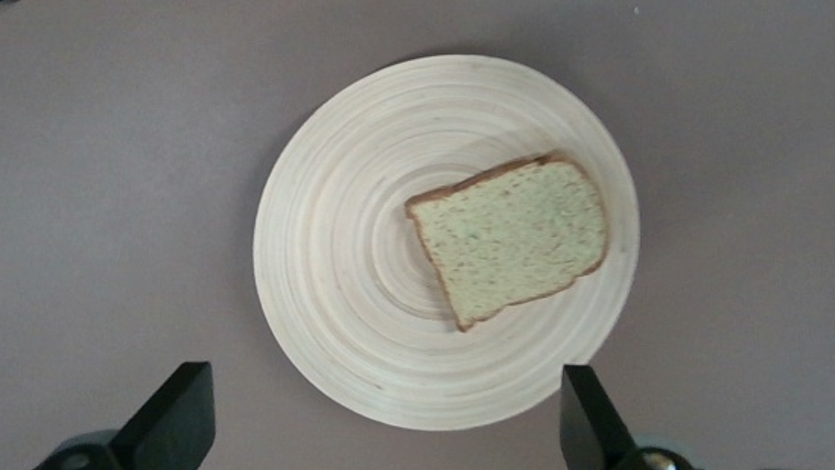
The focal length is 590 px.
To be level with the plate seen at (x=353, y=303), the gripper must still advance 300 millimetres.
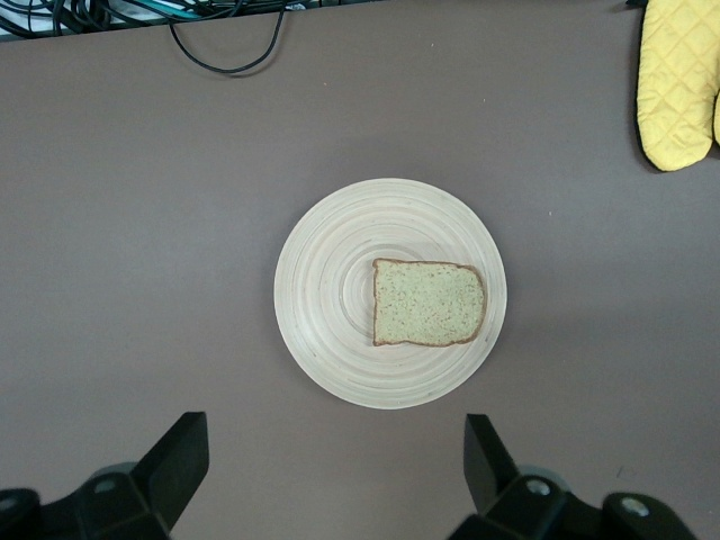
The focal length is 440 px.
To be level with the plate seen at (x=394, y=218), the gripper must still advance 428 millimetres.
